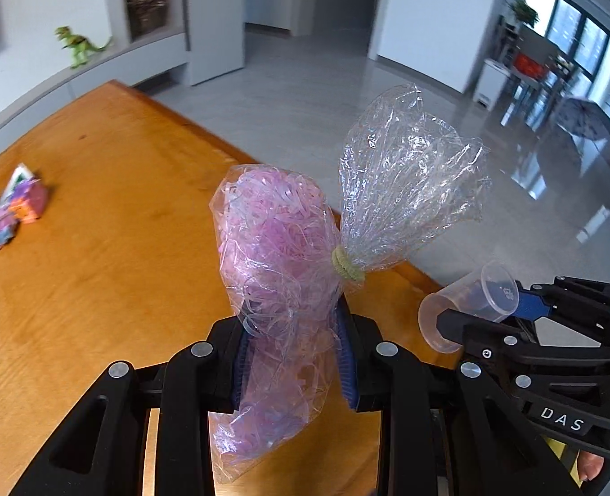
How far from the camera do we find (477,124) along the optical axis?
1.36 metres

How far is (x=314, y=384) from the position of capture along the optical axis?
0.11m

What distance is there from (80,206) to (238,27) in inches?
61.00

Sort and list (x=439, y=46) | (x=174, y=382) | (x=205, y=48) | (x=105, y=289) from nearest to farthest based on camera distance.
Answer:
1. (x=174, y=382)
2. (x=105, y=289)
3. (x=205, y=48)
4. (x=439, y=46)

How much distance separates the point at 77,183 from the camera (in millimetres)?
263

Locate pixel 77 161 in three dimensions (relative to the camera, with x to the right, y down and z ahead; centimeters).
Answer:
(-33.1, -12.4, 28.9)

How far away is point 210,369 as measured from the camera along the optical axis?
2.85 inches

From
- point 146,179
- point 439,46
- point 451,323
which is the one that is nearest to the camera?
point 451,323

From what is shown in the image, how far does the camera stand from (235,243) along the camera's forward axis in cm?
10.9

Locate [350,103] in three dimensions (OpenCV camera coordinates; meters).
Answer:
(0.245, -0.753, 1.299)

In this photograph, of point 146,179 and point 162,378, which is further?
point 146,179

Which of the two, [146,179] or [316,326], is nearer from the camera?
[316,326]

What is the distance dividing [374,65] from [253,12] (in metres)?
1.52

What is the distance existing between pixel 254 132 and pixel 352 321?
113.7cm

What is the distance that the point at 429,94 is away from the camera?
1500mm

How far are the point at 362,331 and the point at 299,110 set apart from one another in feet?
4.33

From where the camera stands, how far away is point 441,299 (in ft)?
0.60

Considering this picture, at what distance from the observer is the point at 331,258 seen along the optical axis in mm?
109

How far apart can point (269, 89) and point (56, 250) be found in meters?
1.43

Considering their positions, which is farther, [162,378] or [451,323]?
[451,323]

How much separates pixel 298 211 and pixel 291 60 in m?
2.03

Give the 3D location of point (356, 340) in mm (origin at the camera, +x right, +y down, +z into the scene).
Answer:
(17, 30, 86)

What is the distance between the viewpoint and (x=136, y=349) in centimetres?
17.0
